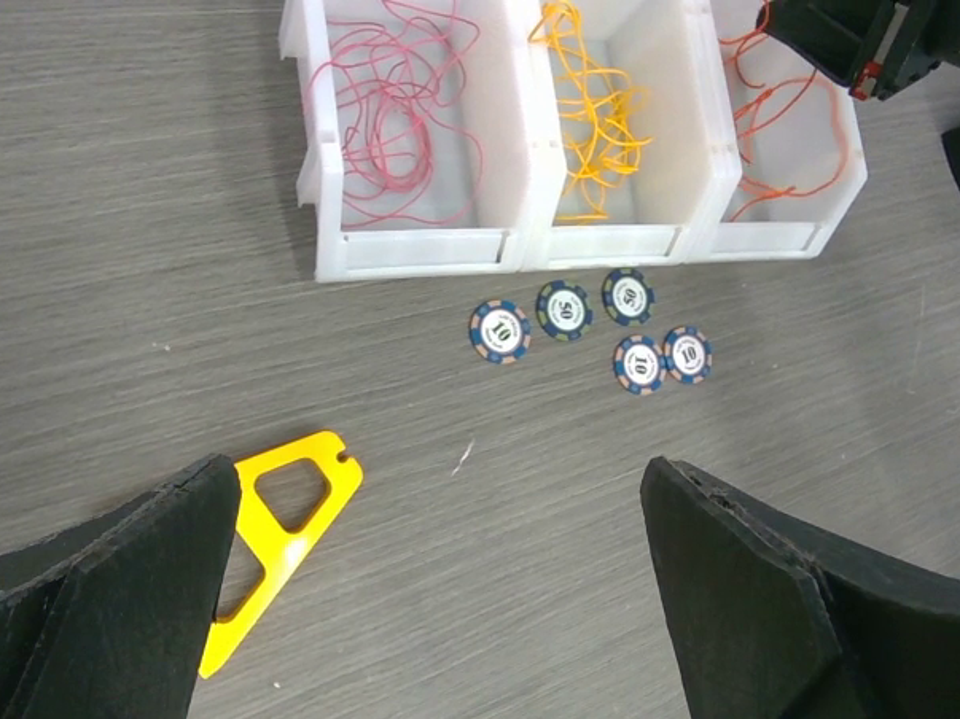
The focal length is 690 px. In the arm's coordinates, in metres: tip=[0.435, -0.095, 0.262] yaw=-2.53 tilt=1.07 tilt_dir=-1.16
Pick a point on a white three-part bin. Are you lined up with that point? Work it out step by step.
White three-part bin: at (675, 221)
Spot straight below the gripper: (301, 487)
Error right in the picture ≈ 0.222 m
Error up in the picture ≈ 0.168 m
Picture right, in the arm's axes = (cos(yaw), sin(yaw)) = (cos(-2.53), sin(-2.53)) = (-0.819, -0.574)
Picture up, in the arm's axes = (-sin(yaw), cos(yaw)) = (0.574, -0.819)
Move = error right × picture right + error up × picture up = 0.222 × (-0.819, -0.574) + 0.168 × (0.574, -0.819) = (-0.085, -0.265) m
Goal = tip + move = (0.435, -0.095) + (-0.085, -0.265) = (0.350, -0.360) m
Distance to move = √((-0.085)² + (-0.265)²) = 0.278 m
Lined up (within 0.02 m)? 0.278 ≥ 0.02, so no
